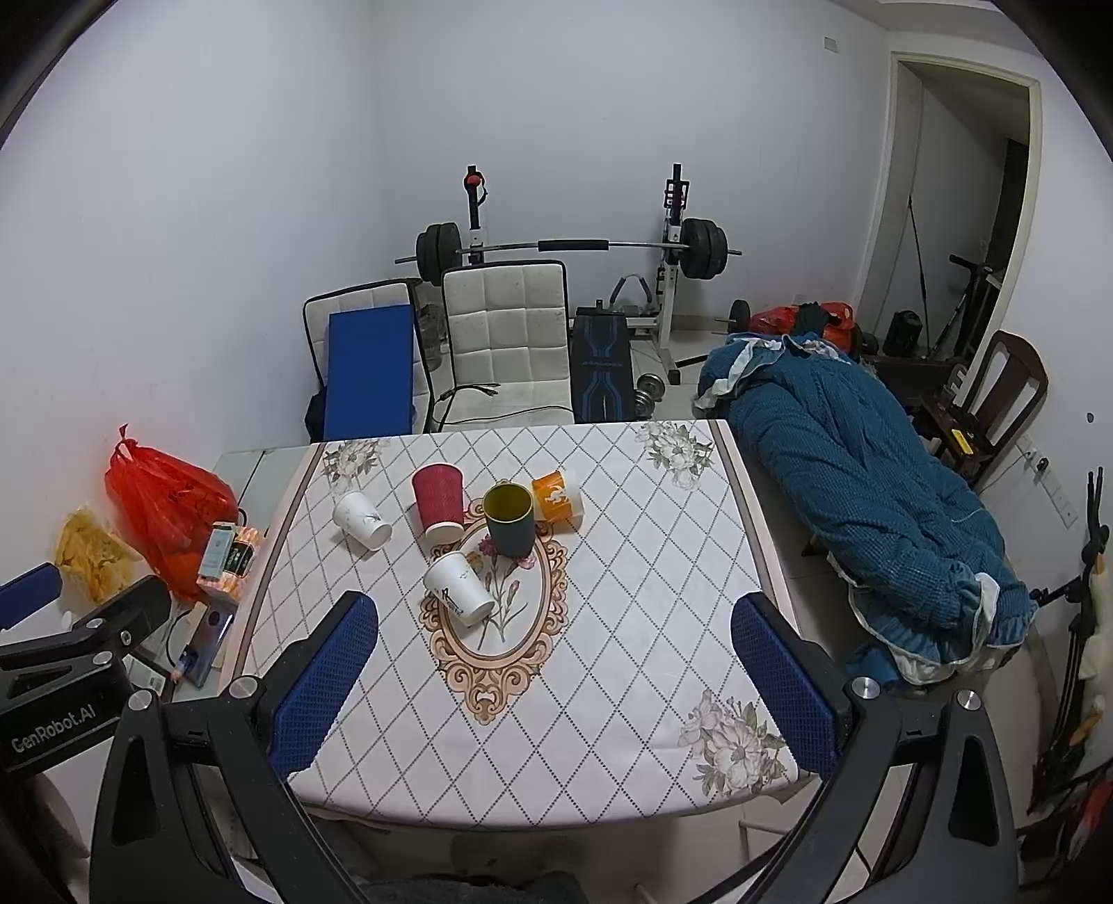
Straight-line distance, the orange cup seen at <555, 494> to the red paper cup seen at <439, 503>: 17.7 cm.
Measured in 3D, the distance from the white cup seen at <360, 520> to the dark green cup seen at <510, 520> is 24.0 cm.
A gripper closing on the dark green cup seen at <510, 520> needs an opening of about 6.6 cm.
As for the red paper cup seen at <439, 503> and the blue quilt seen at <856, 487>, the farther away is the blue quilt.
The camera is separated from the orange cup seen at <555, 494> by 63.5 cm.
